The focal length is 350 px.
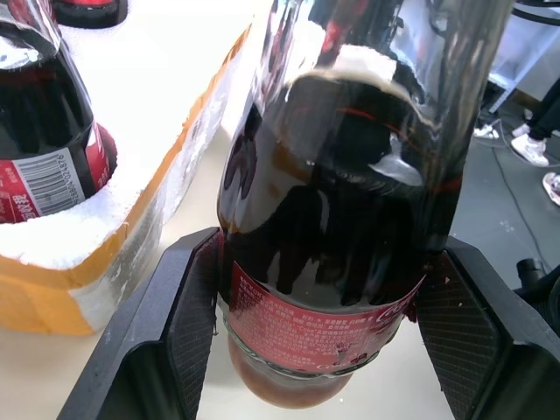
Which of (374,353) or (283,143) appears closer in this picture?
(283,143)

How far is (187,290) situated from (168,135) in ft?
0.349

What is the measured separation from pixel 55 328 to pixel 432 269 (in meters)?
0.168

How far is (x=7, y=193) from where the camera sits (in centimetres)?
11.3

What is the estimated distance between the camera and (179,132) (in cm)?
16.1

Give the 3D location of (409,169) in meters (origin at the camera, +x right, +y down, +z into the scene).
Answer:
(0.023, -0.007, 0.062)

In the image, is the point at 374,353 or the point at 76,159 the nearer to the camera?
the point at 374,353

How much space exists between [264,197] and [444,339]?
5.1 cm

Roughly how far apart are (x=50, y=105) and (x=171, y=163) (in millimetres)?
61

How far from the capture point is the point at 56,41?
0.346 feet

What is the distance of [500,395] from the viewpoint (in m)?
0.062

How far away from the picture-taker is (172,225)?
228mm

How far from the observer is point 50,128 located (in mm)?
110

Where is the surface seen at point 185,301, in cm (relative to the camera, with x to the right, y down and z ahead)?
(-1.9, 1.8, 6.8)

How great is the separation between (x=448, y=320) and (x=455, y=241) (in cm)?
1.9

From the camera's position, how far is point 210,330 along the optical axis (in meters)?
0.084

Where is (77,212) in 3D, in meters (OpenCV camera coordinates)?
(-0.071, 0.001, 0.119)

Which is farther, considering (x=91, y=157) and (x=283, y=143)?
(x=91, y=157)

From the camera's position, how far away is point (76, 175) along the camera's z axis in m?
0.124

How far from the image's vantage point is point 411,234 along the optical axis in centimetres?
6.8

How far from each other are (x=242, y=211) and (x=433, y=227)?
40 millimetres

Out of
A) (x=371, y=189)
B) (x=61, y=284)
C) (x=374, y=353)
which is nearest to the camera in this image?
(x=371, y=189)

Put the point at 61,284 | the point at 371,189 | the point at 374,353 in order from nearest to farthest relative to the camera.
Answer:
the point at 371,189 < the point at 374,353 < the point at 61,284
